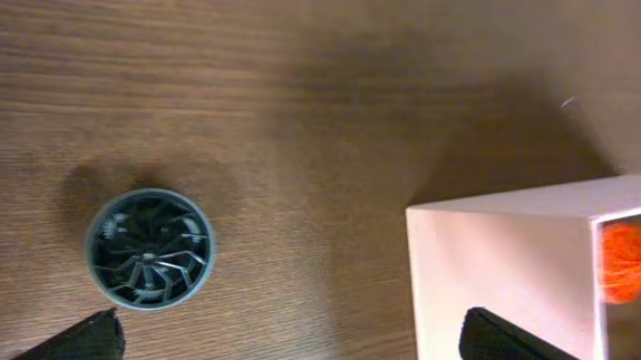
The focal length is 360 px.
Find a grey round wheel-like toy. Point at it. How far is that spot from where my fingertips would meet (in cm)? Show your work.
Where the fingertips would meet: at (291, 329), depth: about 9.5 cm
Grey round wheel-like toy: at (148, 247), depth: about 16.0 cm
Forward = object depth - fingertip depth = 16.0 - 9.5 = 6.5 cm
Right of the fingertips: about -6.4 cm
Down from the fingertips: about -1.3 cm
Straight-line distance = sqrt(forward^2 + right^2 + down^2) = sqrt(6.5^2 + (-6.4)^2 + (-1.3)^2) = 9.2 cm
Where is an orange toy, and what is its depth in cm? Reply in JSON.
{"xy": [625, 262], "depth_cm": 22.3}
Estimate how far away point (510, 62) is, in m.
0.23
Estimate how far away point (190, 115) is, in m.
0.18
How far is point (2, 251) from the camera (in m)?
0.16
